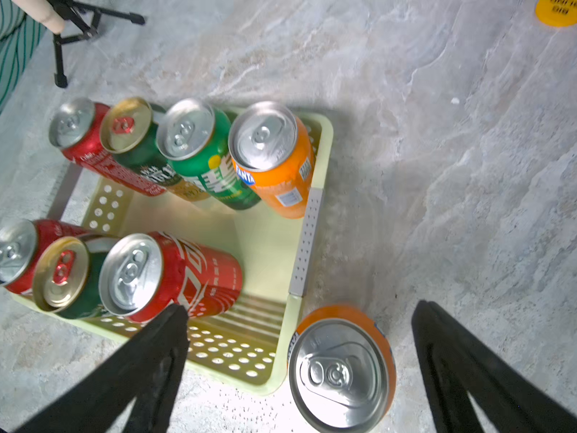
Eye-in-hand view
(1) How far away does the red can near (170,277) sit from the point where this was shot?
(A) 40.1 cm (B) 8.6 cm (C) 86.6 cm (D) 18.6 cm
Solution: D
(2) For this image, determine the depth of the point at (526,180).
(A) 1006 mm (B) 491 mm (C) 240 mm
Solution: C
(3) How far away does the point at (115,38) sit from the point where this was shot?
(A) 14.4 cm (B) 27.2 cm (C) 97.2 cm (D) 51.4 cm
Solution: D
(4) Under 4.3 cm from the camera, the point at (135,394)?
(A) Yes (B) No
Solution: B
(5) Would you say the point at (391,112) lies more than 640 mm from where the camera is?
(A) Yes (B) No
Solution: B
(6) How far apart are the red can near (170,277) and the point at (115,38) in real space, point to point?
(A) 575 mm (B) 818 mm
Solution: A
